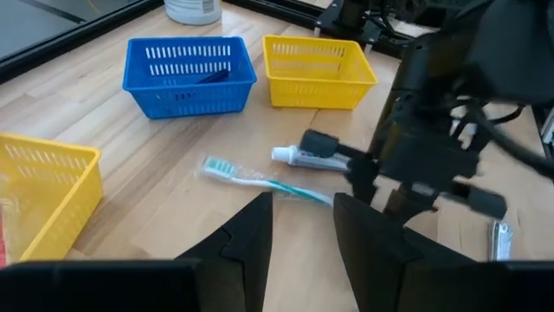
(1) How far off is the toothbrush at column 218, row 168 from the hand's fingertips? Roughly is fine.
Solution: about 214 mm
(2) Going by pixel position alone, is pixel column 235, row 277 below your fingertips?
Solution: yes
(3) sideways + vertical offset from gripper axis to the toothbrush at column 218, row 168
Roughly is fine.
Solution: 78 mm to the left, then 60 mm down
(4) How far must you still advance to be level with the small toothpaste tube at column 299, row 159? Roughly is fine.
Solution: about 210 mm
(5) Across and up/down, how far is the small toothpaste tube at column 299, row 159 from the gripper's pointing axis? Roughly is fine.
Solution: 12 mm to the right, then 57 mm down
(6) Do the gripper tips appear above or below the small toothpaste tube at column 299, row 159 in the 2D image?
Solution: below
